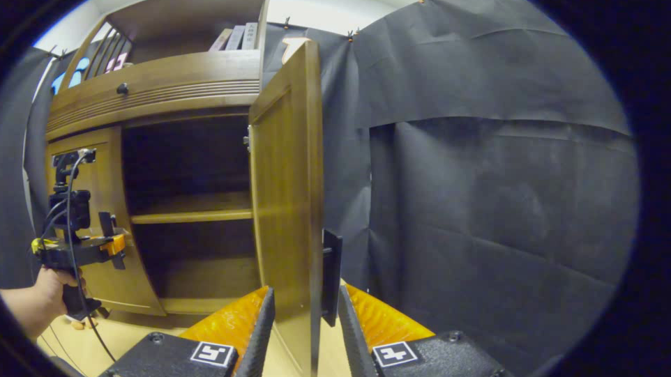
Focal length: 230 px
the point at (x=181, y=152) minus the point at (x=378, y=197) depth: -485 mm
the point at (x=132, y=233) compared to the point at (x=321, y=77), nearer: The point at (x=132, y=233)
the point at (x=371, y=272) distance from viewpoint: 1155 mm
